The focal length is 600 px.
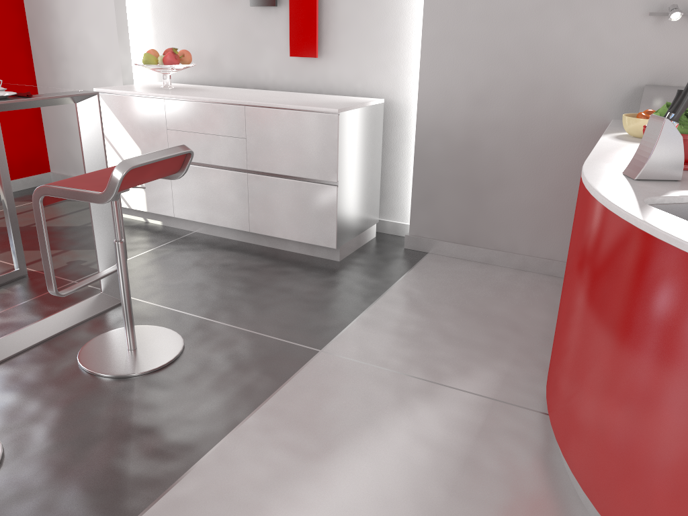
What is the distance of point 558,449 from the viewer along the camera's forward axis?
1958 millimetres

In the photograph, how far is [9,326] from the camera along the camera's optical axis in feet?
8.74

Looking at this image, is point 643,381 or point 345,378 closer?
point 643,381

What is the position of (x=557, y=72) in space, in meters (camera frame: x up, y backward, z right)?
(0.94, -3.04, 1.09)

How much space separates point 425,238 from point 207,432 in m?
2.03

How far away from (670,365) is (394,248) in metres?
2.48

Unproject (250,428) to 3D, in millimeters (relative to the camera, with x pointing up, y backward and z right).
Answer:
(-581, -2023, -318)

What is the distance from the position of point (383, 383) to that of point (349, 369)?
0.55ft

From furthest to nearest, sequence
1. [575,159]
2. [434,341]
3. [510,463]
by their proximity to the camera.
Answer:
[575,159] → [434,341] → [510,463]

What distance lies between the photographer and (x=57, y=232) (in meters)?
3.88

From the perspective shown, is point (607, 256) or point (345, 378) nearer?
point (607, 256)

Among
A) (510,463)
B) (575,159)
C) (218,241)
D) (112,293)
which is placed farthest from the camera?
(218,241)

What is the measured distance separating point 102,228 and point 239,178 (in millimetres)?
999

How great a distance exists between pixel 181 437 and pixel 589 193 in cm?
148

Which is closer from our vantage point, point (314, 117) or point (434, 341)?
point (434, 341)

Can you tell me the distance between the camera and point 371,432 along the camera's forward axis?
202cm

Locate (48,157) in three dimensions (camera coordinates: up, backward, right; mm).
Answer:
(845, -5014, -2485)

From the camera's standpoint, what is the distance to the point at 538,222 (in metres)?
3.32

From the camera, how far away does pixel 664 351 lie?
1306 millimetres

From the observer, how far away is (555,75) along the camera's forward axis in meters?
3.05

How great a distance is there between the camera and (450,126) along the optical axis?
11.1ft

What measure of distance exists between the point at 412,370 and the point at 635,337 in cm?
111

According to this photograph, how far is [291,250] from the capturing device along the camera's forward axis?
363cm
